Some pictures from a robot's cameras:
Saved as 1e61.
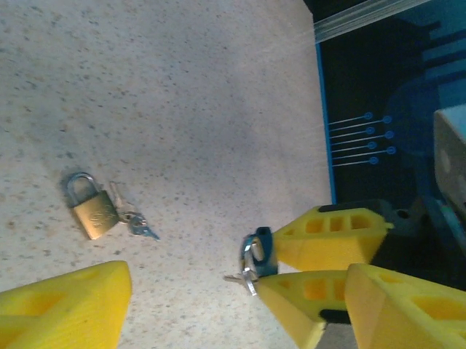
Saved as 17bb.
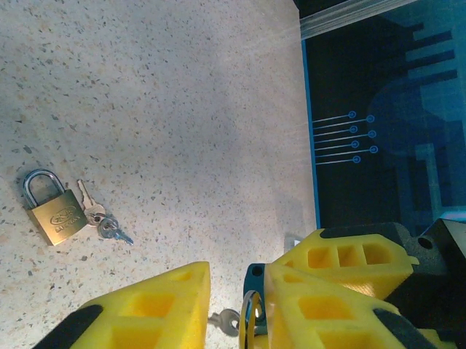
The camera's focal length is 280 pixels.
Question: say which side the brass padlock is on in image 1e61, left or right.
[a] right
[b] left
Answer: b

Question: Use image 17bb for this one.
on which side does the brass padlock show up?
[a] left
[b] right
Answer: a

